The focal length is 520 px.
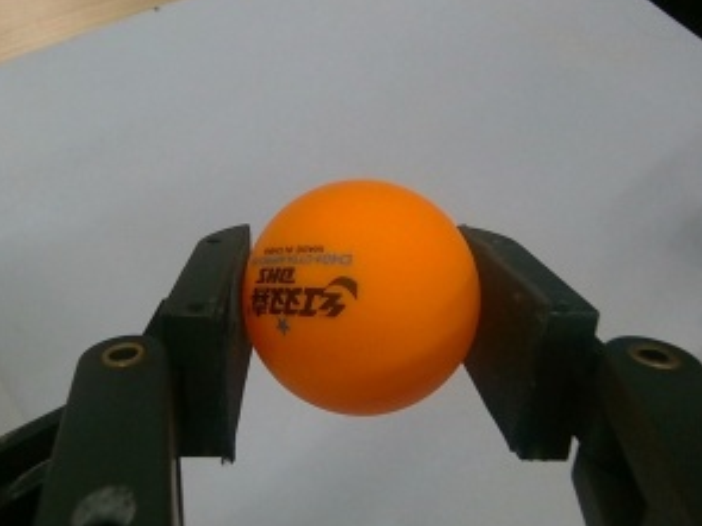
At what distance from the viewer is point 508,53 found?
0.40 m

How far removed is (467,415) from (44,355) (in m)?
0.20

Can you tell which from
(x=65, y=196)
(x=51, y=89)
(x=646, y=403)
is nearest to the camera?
(x=646, y=403)

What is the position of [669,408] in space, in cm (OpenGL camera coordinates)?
(3.7, -1.7, -6.4)

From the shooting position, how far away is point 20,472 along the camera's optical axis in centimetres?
6.3

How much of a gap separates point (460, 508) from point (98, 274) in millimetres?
202

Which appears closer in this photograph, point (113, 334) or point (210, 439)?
point (210, 439)

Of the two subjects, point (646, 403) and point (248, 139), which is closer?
point (646, 403)

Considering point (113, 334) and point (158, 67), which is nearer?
point (113, 334)

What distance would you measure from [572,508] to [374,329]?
0.760ft

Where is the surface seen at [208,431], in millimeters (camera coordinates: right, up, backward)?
(-22, -26, -77)

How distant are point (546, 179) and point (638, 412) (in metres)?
0.31

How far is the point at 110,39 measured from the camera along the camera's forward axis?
0.31 m

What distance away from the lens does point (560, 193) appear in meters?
0.35

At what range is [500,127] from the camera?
36.3 centimetres

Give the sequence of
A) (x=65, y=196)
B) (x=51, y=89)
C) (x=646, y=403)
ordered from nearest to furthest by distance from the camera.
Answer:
(x=646, y=403), (x=65, y=196), (x=51, y=89)

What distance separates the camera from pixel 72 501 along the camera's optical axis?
4.6 centimetres

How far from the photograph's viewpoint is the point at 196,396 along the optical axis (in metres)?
0.07

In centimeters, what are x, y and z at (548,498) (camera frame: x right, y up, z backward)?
(9.3, -11.2, -25.4)

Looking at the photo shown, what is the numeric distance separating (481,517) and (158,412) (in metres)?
0.22

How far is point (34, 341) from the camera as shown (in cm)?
22.0

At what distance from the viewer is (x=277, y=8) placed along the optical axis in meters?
0.36

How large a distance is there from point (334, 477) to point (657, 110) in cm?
37.0
